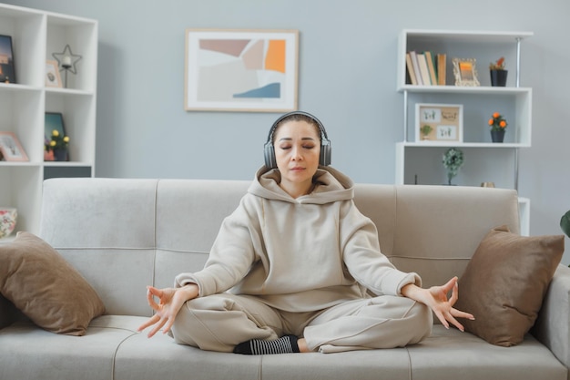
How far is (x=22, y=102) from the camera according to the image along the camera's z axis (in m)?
3.98

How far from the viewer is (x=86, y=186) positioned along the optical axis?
251 centimetres

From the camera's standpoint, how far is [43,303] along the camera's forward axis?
210 cm

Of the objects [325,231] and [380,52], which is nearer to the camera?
[325,231]

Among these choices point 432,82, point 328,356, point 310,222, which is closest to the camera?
point 328,356

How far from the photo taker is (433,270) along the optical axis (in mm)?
2461

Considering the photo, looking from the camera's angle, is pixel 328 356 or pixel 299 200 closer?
pixel 328 356

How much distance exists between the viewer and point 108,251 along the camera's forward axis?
8.09 feet

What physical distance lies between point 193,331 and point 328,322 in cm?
41

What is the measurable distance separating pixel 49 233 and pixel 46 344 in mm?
582

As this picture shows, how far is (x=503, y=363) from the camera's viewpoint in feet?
6.35

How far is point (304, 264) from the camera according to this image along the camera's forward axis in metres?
2.23

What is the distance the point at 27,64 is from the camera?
3.94m

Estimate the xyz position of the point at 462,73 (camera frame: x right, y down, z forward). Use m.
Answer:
(1.04, -0.68, 4.09)

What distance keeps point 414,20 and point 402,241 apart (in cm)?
215

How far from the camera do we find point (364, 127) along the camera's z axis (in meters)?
4.26

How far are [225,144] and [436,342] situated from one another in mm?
2444

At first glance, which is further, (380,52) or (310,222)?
(380,52)

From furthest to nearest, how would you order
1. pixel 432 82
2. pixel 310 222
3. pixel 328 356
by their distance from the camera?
pixel 432 82, pixel 310 222, pixel 328 356

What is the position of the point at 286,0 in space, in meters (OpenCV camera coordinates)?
(0.01, -1.15, 4.22)

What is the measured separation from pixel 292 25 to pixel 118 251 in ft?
7.32

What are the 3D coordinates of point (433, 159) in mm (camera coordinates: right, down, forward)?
(907, -183, 4250)

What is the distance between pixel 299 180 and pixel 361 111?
2.04m
